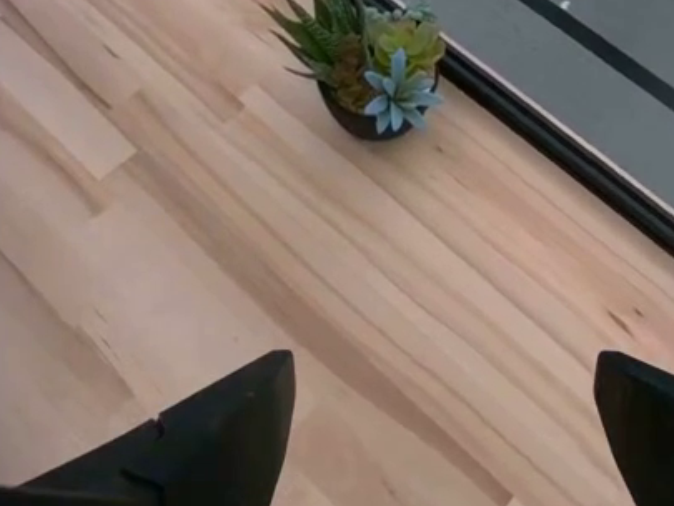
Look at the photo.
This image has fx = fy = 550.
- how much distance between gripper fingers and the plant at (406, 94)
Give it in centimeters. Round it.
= 34
